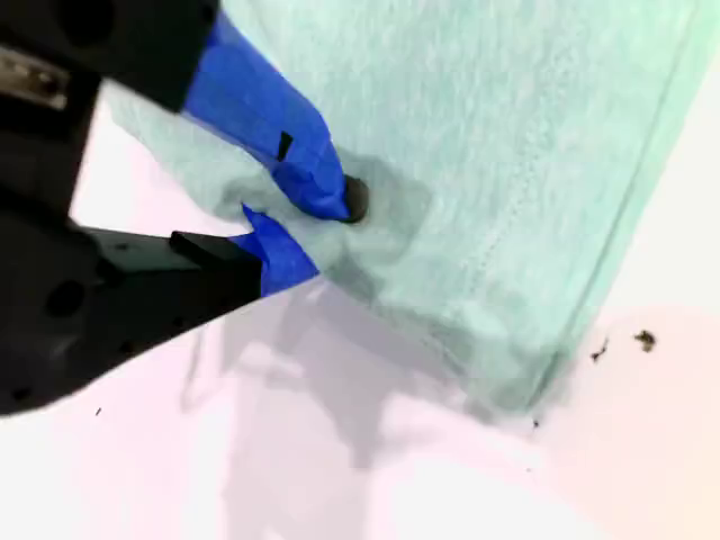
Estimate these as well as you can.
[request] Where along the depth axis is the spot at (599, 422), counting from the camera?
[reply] 9.4cm
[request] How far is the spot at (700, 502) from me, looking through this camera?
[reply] 8.4cm
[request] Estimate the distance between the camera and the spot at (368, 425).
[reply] 11.9cm
